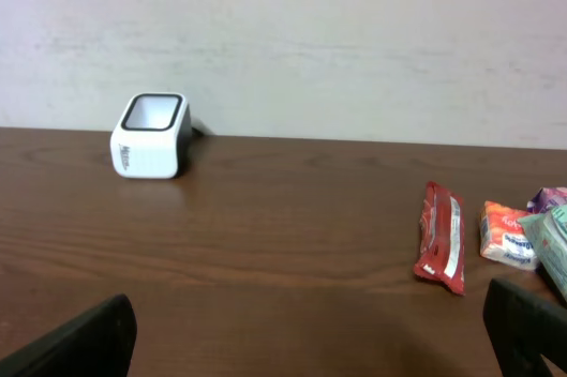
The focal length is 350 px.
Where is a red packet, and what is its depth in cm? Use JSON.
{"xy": [439, 266], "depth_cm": 32.1}
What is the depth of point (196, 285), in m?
0.322
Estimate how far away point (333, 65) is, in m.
0.551
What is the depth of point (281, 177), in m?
0.500
